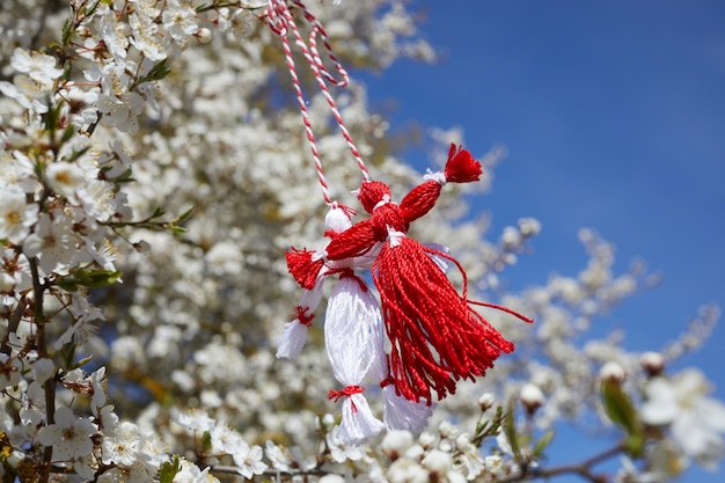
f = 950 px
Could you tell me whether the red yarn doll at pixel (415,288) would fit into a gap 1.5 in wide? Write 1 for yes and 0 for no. 0
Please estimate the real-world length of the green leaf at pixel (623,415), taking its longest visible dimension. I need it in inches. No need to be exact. Estimated 1 in.
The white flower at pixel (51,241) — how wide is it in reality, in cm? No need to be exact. Roughly 2 cm.
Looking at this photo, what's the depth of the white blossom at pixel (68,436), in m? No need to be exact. Somewhere near 0.36 m.
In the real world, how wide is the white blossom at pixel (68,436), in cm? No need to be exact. That'd be about 2 cm.
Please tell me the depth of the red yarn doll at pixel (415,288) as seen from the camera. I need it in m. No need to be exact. 0.38 m.
